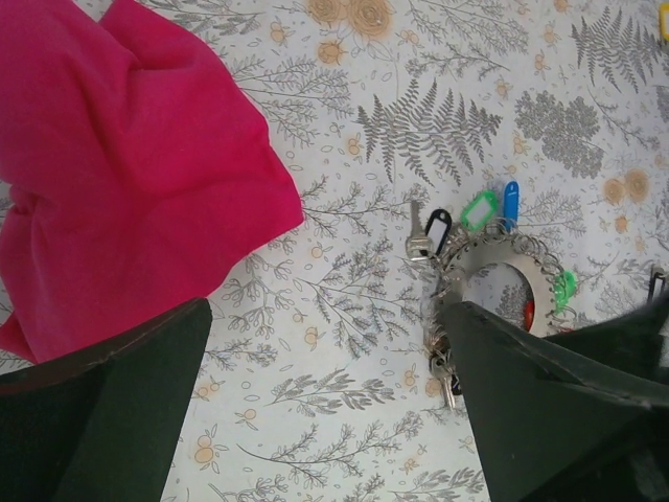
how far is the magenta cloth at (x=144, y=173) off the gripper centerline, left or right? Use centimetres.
11.4cm to the left
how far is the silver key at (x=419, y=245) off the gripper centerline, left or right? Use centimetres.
7.8cm to the right
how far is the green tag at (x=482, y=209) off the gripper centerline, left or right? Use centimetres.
14.4cm to the right
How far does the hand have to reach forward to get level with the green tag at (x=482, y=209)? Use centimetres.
20.3cm
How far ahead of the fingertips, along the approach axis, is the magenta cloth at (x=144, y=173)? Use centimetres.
11.7cm
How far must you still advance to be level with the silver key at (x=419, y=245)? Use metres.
0.160m
